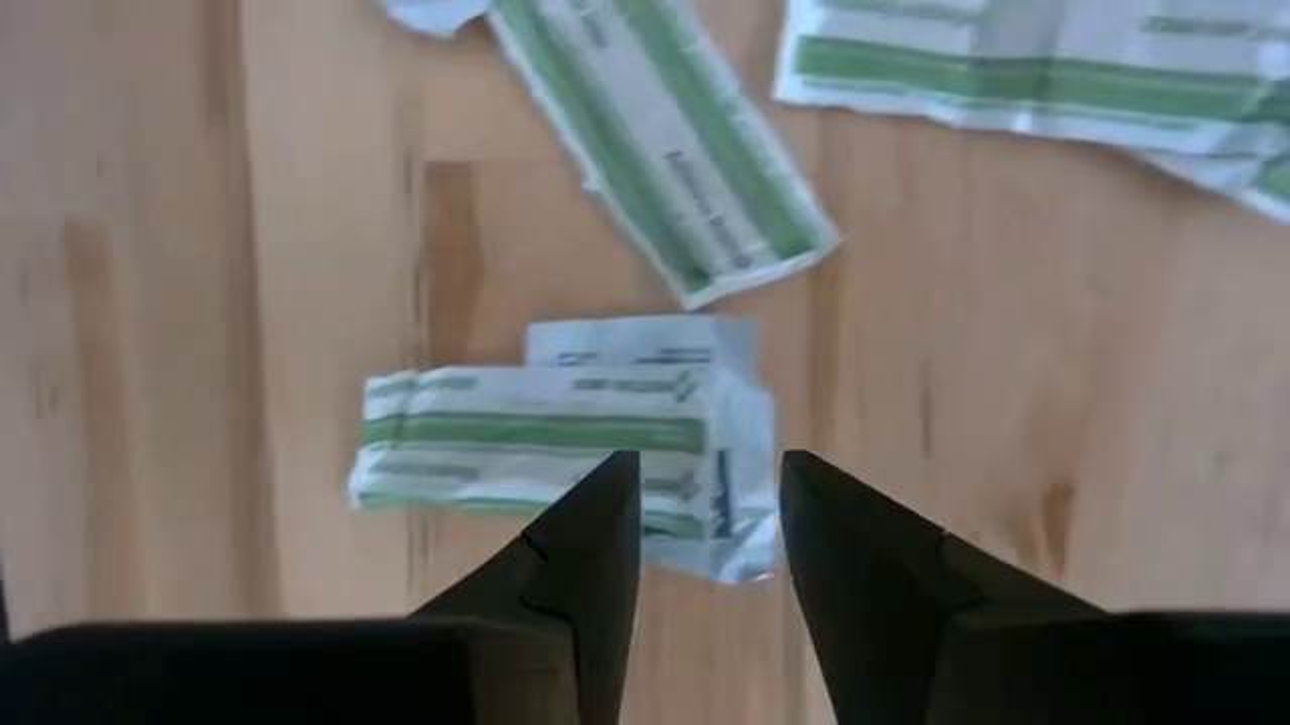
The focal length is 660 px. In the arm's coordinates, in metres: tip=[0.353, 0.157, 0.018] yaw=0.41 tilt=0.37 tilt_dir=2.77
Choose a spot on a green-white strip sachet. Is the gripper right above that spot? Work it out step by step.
Green-white strip sachet: at (535, 431)
Where the gripper would land: (737, 447)
Error right in the picture ≈ -0.043 m
Error up in the picture ≈ 0.000 m
Picture right, in the arm's axes = (cos(yaw), sin(yaw)) = (cos(0.41), sin(0.41)) = (0.917, 0.399)
Picture up, in the arm's axes = (-sin(yaw), cos(yaw)) = (-0.399, 0.917)
Move = error right × picture right + error up × picture up = -0.043 × (0.917, 0.399) + 0.000 × (-0.399, 0.917) = (-0.039, -0.017) m
Goal = tip + move = (0.353, 0.157) + (-0.039, -0.017) = (0.314, 0.140) m
Length of the move = √((-0.039)² + (-0.017)²) = 0.043 m
Lined up (within 0.02 m)? 0.043 ≥ 0.02, so no
